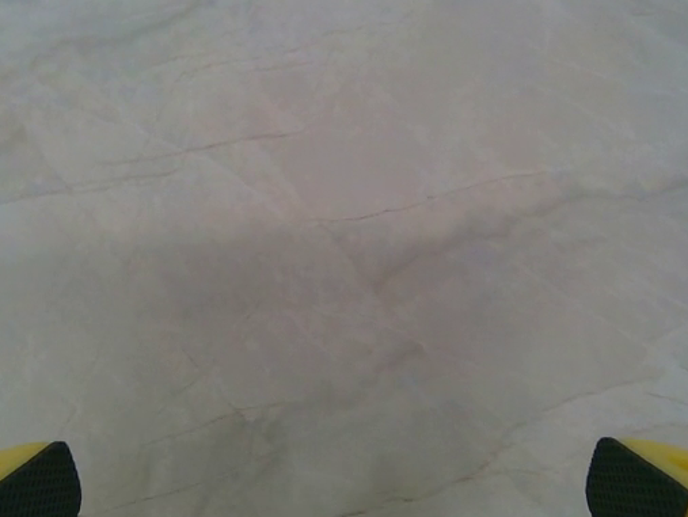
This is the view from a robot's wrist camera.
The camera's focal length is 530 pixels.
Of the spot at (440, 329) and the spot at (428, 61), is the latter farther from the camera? Yes
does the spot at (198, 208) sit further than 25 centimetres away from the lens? No
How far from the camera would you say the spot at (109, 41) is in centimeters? 17.8 centimetres
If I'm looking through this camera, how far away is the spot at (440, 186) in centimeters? 18.5 centimetres
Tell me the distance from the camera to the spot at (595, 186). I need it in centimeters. 19.8 centimetres
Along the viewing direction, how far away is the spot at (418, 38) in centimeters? 20.6 centimetres
